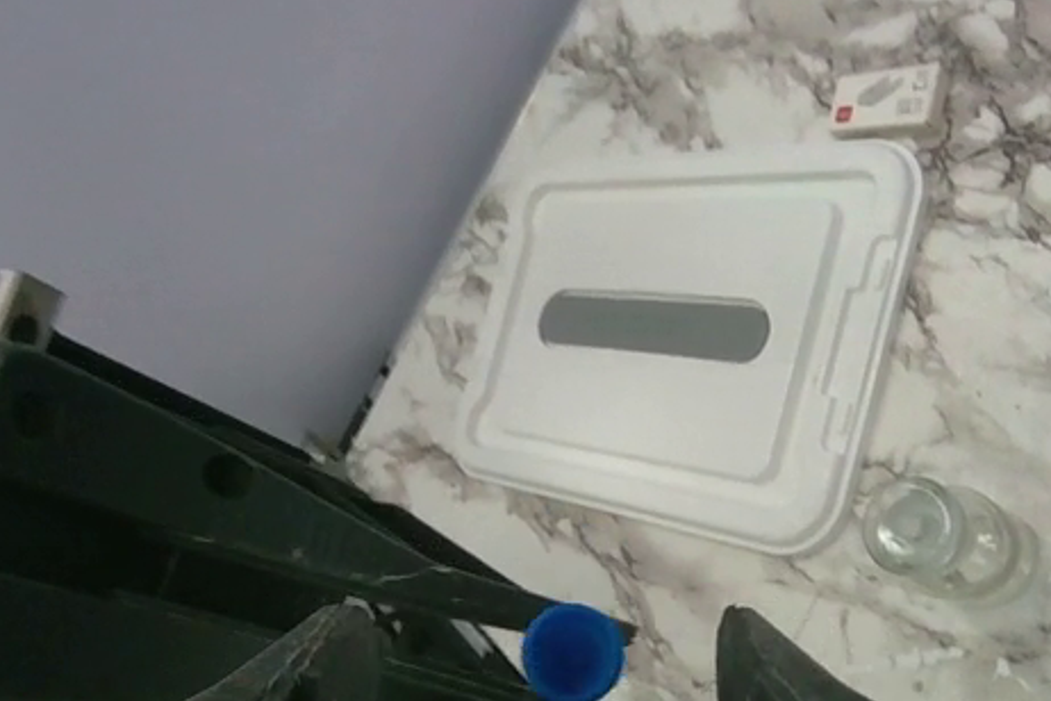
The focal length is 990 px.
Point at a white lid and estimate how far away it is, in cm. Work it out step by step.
Position in the image: (697, 292)
Endpoints: (639, 514), (732, 153)
Span in pixels = sqrt((732 - 639)^2 + (514 - 153)^2) = 373 px
True span: about 21.0 cm
Distance from the camera = focal length * true span / span in pixels = 990 * 21.0 / 373 = 55.7 cm
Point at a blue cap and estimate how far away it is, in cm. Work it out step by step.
Position in the image: (569, 649)
Endpoints: (522, 655), (624, 655)
Span in pixels = 624 - 522 = 102 px
True span: about 1.4 cm
Distance from the camera = focal length * true span / span in pixels = 990 * 1.4 / 102 = 13.6 cm
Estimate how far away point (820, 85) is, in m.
0.54
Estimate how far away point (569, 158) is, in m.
0.66
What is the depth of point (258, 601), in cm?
18.8
